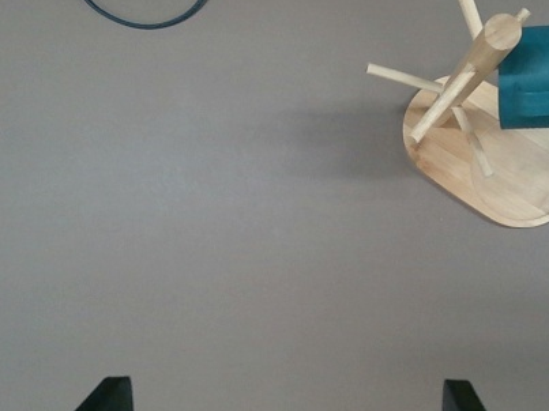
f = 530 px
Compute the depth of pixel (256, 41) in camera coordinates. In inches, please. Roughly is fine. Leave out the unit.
26
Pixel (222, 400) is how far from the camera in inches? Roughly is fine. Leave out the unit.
25
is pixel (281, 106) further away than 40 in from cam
no
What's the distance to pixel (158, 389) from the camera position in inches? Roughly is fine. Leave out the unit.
26
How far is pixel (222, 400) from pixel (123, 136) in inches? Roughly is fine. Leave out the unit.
14
